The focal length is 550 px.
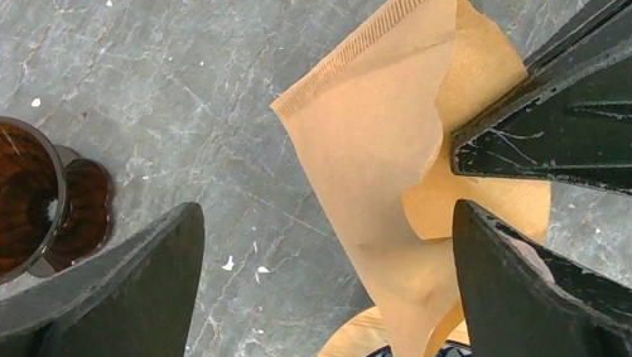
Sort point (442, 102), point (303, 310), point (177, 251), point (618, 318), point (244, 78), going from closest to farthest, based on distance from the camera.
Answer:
point (618, 318) < point (177, 251) < point (442, 102) < point (303, 310) < point (244, 78)

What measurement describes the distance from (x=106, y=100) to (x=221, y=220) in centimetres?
13.3

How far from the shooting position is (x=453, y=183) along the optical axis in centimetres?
15.9

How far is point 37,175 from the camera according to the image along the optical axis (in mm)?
397

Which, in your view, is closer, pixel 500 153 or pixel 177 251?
pixel 177 251

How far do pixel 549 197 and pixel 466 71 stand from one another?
5.3 cm

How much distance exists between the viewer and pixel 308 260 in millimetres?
392

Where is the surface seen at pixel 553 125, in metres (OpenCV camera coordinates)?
(0.061, -0.014, 0.137)

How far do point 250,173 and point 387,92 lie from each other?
26.2cm

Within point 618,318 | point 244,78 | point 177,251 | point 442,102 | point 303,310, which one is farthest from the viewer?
point 244,78

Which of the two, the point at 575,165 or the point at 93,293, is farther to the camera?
the point at 575,165

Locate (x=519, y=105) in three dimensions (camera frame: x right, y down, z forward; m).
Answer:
(0.051, -0.019, 0.136)

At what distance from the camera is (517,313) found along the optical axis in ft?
0.32

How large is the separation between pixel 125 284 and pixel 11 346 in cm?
3.1

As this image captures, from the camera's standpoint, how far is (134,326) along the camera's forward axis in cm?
9.9

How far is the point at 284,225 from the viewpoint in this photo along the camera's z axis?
0.40 meters

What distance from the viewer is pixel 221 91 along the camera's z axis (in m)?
0.42

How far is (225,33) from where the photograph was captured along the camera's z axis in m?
0.42

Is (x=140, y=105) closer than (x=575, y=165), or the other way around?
(x=575, y=165)

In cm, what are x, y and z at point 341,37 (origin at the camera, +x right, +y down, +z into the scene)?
(1.9, -10.8, 41.3)

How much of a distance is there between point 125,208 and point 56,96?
10.9cm

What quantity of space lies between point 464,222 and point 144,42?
0.36 meters

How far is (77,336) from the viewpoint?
3.06 inches
